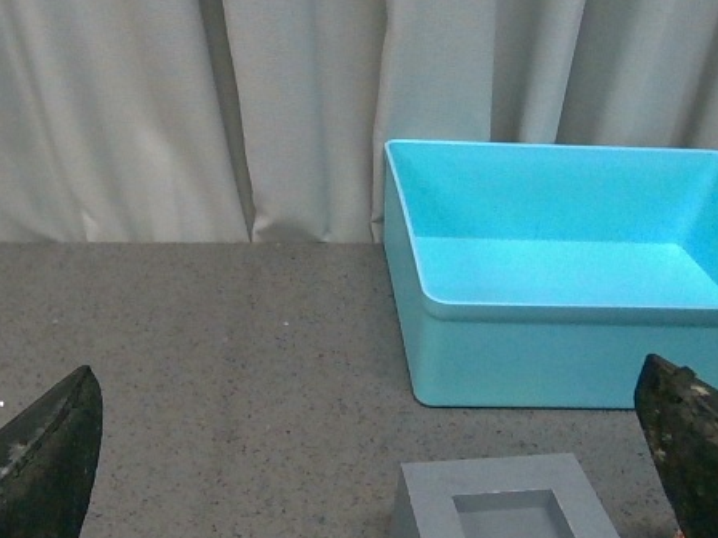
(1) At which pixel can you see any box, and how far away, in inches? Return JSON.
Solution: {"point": [558, 349], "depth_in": 16.5}
